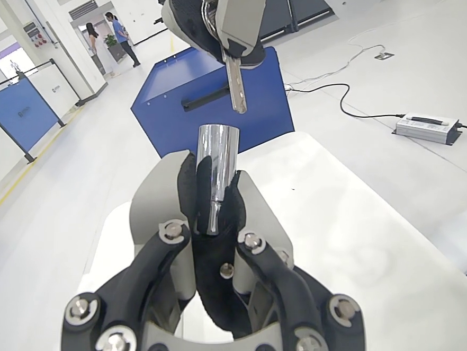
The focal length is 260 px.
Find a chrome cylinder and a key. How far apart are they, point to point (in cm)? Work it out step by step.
Chrome cylinder: pixel (217, 141), depth ≈ 12.4 cm
Key: pixel (233, 71), depth ≈ 12.6 cm
Gap in the image plane ≈ 3.6 cm
Depth gap = 12.6 - 12.4 = 0.2 cm
Total distance = √(gap in the image plane² + depth gap²) = √(3.6² + 0.2²) = 3.6 cm
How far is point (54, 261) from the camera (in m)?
1.67
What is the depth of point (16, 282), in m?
1.64
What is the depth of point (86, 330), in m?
0.06
